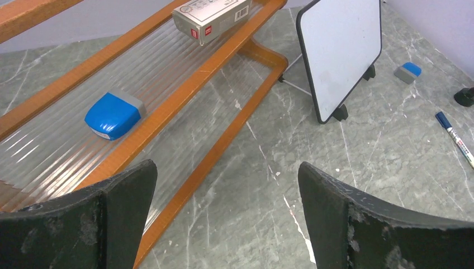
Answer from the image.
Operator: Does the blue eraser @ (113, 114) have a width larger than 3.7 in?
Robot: No.
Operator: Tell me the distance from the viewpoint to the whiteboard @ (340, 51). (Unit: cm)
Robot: 44.3
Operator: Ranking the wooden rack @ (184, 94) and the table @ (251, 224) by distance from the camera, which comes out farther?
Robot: table
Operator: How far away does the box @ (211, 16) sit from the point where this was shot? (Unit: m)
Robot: 0.332
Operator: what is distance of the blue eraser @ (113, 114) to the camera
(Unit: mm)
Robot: 252
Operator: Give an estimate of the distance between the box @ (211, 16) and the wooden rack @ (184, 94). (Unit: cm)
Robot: 12.4
